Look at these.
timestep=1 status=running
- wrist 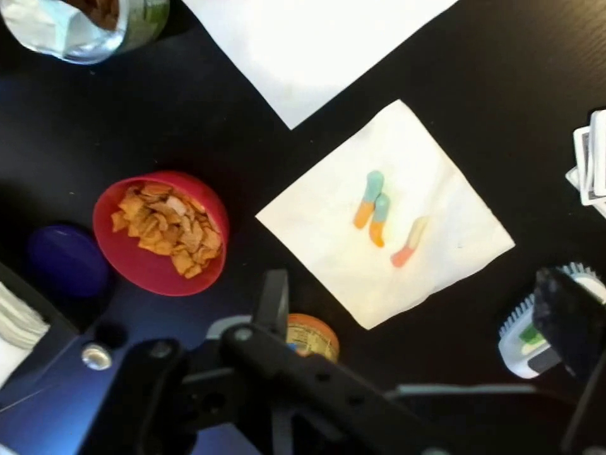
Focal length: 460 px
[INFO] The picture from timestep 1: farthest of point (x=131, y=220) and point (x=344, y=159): point (x=131, y=220)
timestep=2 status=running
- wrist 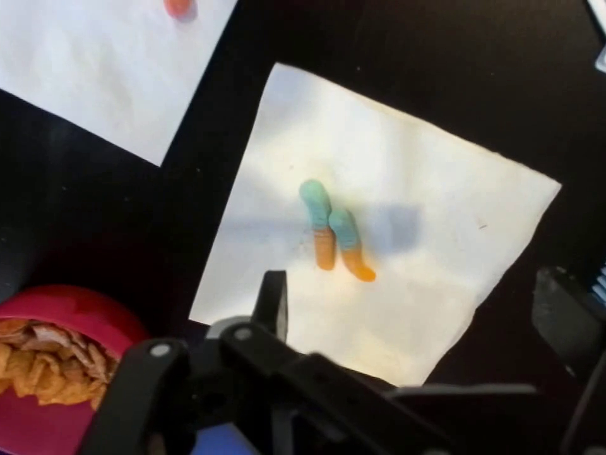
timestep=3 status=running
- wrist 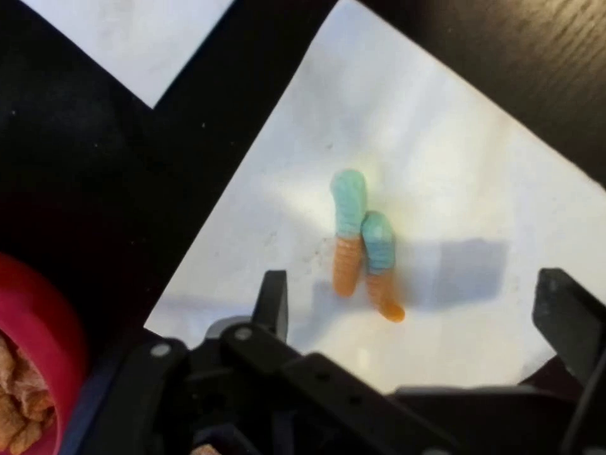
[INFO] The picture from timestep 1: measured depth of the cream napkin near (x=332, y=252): 43.6 cm
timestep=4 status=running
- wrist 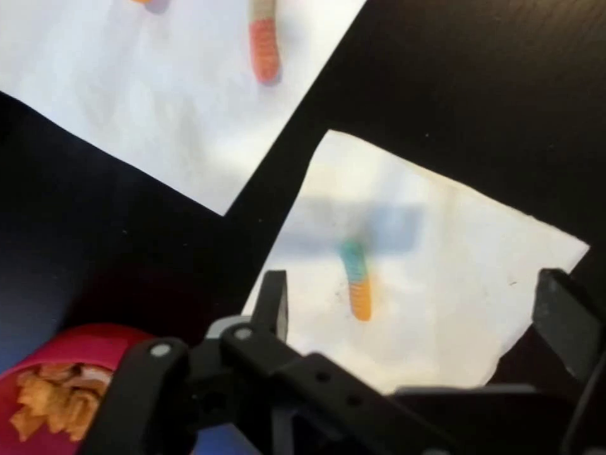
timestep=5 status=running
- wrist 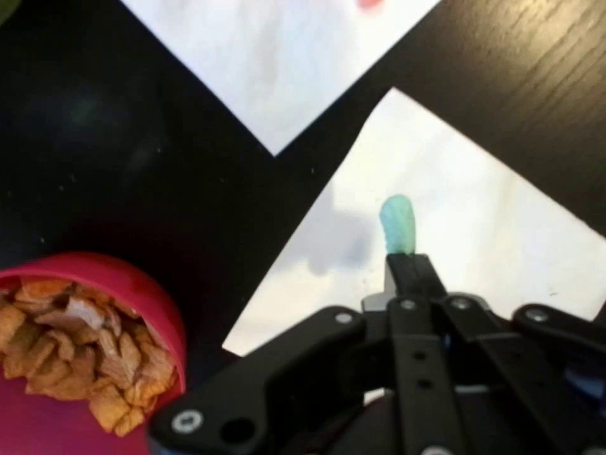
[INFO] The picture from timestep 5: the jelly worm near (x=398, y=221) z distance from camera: 16.8 cm
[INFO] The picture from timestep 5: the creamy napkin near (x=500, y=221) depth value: 23.4 cm
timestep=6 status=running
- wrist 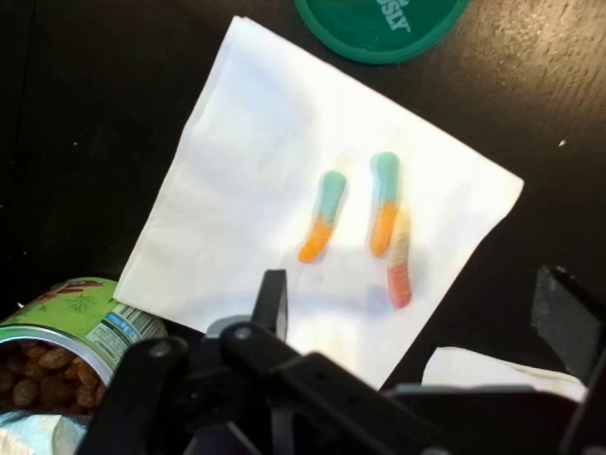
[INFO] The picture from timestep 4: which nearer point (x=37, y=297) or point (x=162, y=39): point (x=162, y=39)
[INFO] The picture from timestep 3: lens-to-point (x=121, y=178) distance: 19.6 cm
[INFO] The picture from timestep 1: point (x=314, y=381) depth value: 8.9 cm
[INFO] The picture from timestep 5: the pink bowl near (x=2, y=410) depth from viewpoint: 25.7 cm
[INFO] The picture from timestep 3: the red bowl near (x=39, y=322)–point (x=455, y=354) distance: 18.0 cm
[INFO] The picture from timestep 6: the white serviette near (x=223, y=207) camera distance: 25.7 cm
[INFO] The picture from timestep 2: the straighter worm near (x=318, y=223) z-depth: 25.9 cm
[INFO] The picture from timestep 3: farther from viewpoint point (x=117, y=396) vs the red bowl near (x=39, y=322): the red bowl near (x=39, y=322)
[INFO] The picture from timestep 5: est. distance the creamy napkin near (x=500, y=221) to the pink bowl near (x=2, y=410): 28.2 cm
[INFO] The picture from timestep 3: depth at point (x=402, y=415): 7.6 cm
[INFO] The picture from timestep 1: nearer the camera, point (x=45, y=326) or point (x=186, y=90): point (x=186, y=90)
